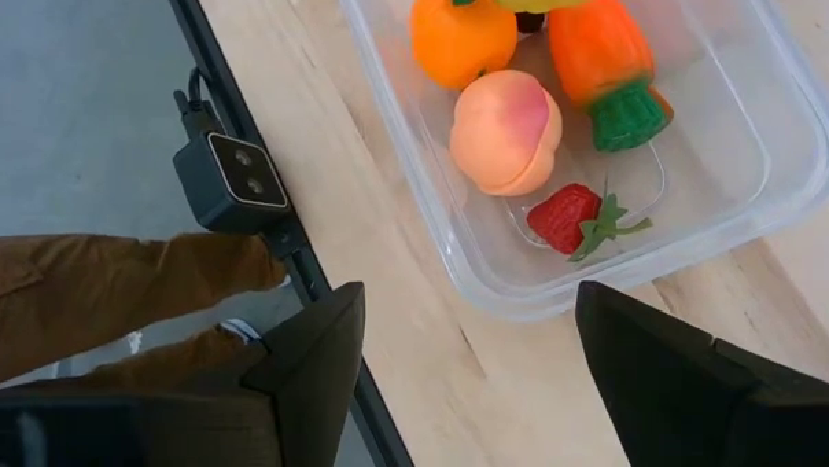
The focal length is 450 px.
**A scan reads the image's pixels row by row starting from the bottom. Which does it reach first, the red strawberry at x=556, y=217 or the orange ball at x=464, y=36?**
The red strawberry.

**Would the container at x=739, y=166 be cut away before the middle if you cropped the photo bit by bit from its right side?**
Yes.

